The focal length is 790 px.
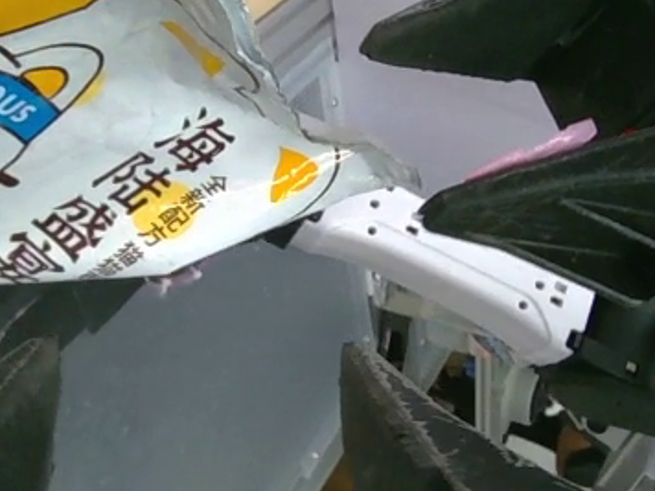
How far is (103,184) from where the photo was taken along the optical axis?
0.28 meters

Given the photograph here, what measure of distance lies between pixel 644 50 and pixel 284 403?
682 millimetres

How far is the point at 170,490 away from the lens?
70.9 centimetres

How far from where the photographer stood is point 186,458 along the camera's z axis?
0.72m

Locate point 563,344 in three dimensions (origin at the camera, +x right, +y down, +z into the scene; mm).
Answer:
(148, 63, 524)

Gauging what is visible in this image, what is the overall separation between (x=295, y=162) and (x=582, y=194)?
11.5 cm

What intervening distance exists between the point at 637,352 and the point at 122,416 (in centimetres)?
38.1

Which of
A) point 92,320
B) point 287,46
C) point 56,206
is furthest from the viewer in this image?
point 287,46

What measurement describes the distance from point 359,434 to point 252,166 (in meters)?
0.19

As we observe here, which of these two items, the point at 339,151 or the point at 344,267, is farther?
the point at 344,267

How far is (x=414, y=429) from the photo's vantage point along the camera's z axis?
3.95 inches

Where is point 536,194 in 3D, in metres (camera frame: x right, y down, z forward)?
(0.055, -0.014, 0.217)

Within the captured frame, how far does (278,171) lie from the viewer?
0.993ft

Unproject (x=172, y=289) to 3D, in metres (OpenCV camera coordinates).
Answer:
(-0.132, 0.037, 0.655)

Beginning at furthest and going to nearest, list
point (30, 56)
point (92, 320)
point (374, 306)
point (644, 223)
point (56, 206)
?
point (374, 306) → point (92, 320) → point (56, 206) → point (644, 223) → point (30, 56)

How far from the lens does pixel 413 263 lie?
0.53 meters

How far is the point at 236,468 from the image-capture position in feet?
2.65

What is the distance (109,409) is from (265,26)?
355 millimetres

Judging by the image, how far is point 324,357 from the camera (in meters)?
0.95

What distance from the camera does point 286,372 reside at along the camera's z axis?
0.87 meters

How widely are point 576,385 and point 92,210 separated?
366 millimetres

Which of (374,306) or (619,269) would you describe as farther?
(374,306)

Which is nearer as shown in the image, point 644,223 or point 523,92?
point 644,223
